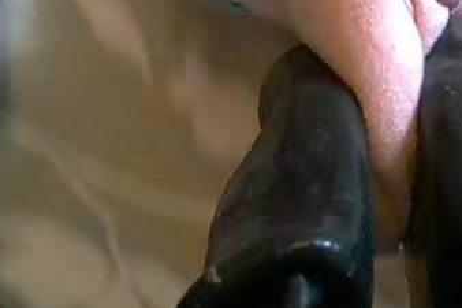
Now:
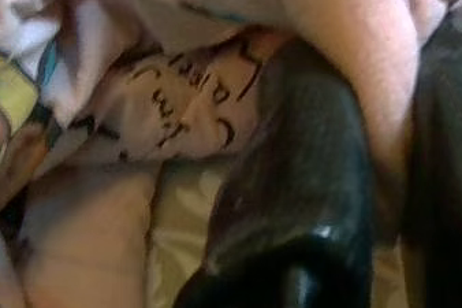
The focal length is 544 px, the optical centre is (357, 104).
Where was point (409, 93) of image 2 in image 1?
moved
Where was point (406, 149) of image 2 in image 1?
on the gripper
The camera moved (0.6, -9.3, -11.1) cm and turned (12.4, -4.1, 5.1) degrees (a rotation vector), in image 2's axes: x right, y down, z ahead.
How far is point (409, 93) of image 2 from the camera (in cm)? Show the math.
Same point in image 1: it moved, so can't triangulate
Depth by eye: about 6.6 cm
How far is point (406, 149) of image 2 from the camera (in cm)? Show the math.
Same point in image 1: it moves with the camera, so can't triangulate
Depth by eye: about 6.4 cm
